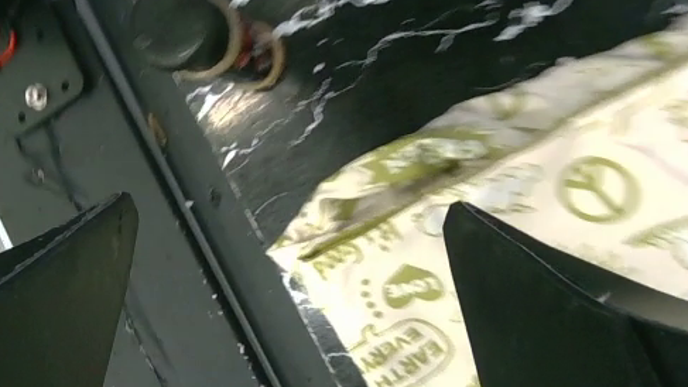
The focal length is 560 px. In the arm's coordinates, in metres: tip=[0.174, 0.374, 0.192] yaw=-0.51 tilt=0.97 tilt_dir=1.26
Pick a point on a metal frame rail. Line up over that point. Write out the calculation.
Metal frame rail: pixel (187, 276)
Spot straight below the gripper: (368, 194)
Error right in the picture ≈ -0.119 m
Error up in the picture ≈ -0.052 m
Picture right, in the arm's axes = (cos(yaw), sin(yaw)) = (cos(-0.51), sin(-0.51)) = (0.873, -0.488)
Picture up, in the arm's axes = (-sin(yaw), cos(yaw)) = (0.488, 0.873)
Move = error right × picture right + error up × picture up = -0.119 × (0.873, -0.488) + (-0.052) × (0.488, 0.873) = (-0.129, 0.013) m
New position = tip + move = (0.174, 0.374) + (-0.129, 0.013) = (0.045, 0.387) m
Distance to move = √((-0.129)² + 0.013²) = 0.130 m
Lined up before the move (within 0.02 m)? 0.130 ≥ 0.02, so no
